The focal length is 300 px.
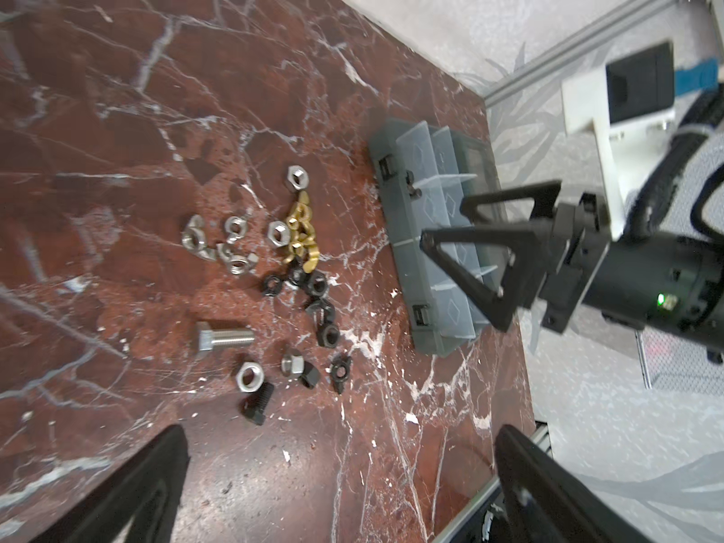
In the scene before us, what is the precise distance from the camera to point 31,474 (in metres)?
0.175

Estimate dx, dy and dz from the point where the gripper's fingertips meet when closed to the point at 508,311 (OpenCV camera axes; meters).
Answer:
(0.095, -0.028, 0.098)

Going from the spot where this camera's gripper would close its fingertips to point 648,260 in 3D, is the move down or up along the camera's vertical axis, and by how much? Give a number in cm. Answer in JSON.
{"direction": "up", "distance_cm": 5.7}

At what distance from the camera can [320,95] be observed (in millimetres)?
379

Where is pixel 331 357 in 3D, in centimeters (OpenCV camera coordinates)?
(-3.5, 8.9, 33.9)

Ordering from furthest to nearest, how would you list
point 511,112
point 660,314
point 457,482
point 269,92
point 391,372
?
point 511,112
point 457,482
point 391,372
point 269,92
point 660,314

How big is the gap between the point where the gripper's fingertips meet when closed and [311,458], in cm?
25.0

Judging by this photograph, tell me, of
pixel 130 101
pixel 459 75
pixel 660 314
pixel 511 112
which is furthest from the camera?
pixel 511 112

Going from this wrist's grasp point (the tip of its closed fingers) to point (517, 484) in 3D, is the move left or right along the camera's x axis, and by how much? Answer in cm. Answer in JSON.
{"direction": "right", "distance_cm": 4.9}

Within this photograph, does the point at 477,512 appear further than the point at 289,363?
Yes

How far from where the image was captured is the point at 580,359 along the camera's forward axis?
66.7 centimetres

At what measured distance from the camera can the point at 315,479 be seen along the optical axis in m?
0.305

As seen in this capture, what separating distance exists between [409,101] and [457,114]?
16.6 cm

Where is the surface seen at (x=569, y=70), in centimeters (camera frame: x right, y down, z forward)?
(42.8, -39.0, 65.8)

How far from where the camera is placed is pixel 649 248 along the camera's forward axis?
0.189 meters

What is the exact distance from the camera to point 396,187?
15.77 inches

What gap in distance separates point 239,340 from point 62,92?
21.5 cm

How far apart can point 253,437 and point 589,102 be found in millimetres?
333

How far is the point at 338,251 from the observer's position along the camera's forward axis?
0.366 metres

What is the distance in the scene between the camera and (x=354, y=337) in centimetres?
36.6

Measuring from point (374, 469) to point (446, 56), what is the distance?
2.262ft

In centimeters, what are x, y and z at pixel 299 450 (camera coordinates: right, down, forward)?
(-6.3, 16.5, 29.8)

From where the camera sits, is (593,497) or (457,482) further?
(457,482)

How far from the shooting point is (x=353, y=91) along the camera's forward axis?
421 millimetres

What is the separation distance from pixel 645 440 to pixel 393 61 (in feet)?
2.579

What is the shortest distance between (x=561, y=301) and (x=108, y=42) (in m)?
0.375

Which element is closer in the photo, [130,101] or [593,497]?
[593,497]
